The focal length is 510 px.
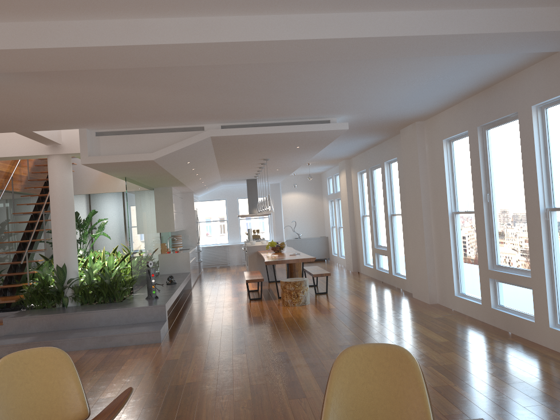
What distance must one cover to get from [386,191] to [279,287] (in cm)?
293

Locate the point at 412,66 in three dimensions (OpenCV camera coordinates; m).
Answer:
(1.20, -1.29, 4.56)

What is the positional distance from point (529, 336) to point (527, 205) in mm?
1339

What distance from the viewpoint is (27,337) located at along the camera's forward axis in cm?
645

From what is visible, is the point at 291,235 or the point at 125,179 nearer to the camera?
the point at 125,179

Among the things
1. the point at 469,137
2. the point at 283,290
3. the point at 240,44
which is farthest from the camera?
the point at 283,290

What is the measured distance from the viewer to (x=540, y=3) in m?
3.52

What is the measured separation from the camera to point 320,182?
52.9ft

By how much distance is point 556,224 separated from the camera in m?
4.74

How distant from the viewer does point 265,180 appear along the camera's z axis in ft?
48.6

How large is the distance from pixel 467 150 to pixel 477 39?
118 inches

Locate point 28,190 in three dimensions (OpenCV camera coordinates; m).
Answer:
(-5.01, -0.39, 10.17)

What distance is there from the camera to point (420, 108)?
255 inches

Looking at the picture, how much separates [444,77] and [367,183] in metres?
5.83

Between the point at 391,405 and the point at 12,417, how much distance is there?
2.11 m

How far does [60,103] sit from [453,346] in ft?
15.2

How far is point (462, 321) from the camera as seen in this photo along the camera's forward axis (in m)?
6.26

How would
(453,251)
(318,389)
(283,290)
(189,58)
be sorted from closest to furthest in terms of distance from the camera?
(189,58) < (318,389) < (453,251) < (283,290)

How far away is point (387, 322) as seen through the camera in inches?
256

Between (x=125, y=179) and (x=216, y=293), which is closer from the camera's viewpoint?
(x=125, y=179)

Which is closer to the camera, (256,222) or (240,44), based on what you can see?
(240,44)

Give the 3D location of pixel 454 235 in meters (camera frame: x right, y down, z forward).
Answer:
(2.37, 0.35, 6.89)

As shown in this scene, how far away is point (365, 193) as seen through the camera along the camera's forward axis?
11521mm
